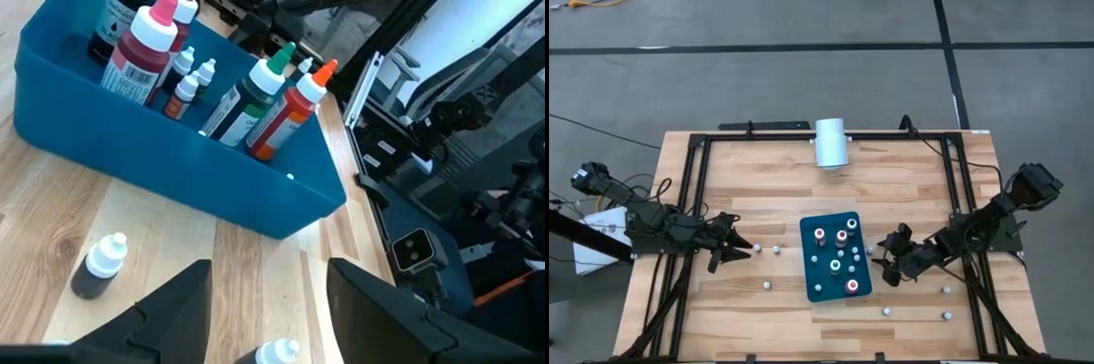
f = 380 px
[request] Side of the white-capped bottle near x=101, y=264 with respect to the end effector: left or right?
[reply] left
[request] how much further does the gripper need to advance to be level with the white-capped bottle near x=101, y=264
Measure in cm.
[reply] 7.2
